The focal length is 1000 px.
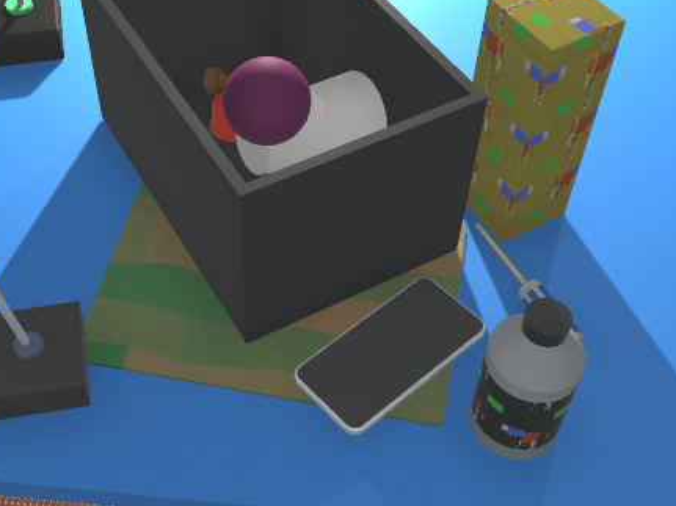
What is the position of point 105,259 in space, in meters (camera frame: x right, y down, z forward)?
(-0.196, 0.005, 0.832)

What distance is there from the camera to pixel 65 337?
73.9cm

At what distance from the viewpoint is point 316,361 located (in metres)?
0.764

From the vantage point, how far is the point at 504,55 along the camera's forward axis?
751 mm

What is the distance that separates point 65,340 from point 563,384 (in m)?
0.358

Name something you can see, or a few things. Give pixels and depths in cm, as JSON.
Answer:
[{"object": "box", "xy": [538, 99], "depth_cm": 73.7}, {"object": "phone", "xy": [388, 354], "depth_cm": 77.1}, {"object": "bottle", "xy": [527, 381], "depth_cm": 66.2}, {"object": "ball", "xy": [267, 101], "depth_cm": 71.3}]

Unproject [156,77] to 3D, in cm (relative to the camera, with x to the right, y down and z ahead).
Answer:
(-13.3, -12.9, 72.3)

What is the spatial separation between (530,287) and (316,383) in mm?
192

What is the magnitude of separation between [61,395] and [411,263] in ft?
0.982

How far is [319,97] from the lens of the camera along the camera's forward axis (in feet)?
2.632

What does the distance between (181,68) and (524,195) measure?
34.7cm

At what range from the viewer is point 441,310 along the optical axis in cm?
80.1

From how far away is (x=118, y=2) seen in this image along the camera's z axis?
0.848 meters

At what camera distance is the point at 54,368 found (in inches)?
28.38

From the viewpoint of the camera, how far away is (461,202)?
2.638 ft
